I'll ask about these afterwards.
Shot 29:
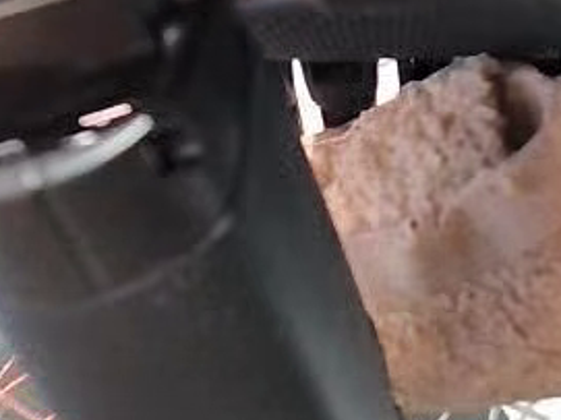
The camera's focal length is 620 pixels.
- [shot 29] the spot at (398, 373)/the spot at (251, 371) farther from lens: spot at (398, 373)
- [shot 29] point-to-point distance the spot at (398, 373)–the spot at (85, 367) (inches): 2.1
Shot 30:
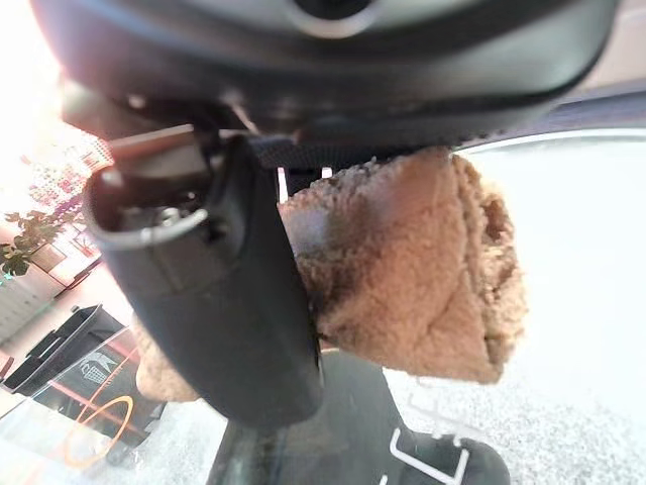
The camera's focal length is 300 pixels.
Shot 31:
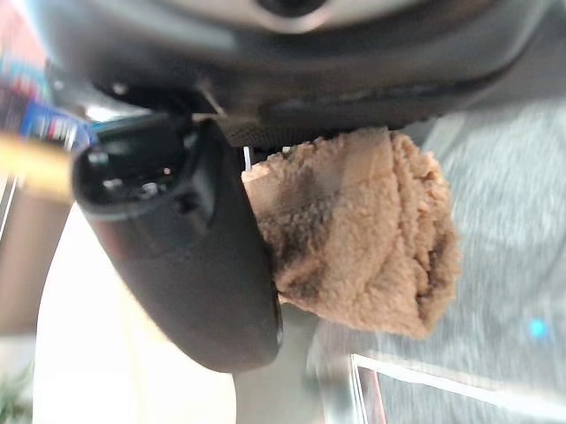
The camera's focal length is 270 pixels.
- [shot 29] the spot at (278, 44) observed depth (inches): 2.9
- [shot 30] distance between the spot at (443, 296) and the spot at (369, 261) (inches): 0.8
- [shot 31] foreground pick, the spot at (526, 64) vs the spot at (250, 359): spot at (250, 359)
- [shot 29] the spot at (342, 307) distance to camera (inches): 3.0
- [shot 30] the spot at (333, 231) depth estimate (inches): 3.2
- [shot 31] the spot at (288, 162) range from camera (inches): 3.0
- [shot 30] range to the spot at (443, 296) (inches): 2.8
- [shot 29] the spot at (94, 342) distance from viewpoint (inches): 2.5
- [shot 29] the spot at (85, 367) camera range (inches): 2.6
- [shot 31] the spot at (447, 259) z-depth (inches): 3.1
